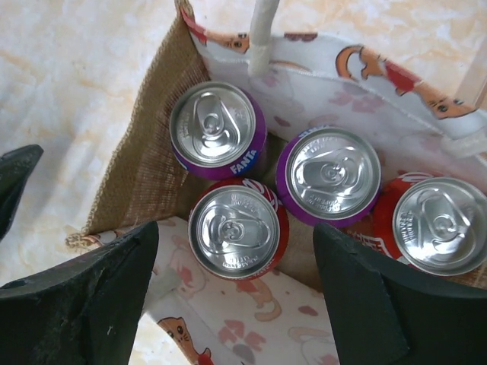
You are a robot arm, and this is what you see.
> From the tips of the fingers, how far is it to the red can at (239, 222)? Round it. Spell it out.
Two centimetres.
